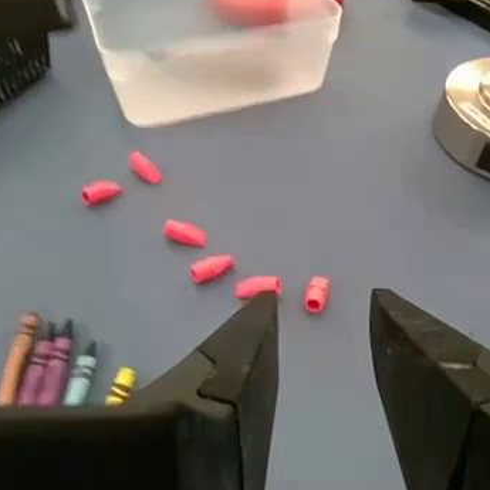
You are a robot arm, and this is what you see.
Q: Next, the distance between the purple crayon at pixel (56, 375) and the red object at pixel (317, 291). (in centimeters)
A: 13.7 cm.
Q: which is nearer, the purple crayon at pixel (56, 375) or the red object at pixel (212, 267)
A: The purple crayon.
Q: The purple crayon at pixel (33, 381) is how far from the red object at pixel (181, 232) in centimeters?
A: 11.1 cm.
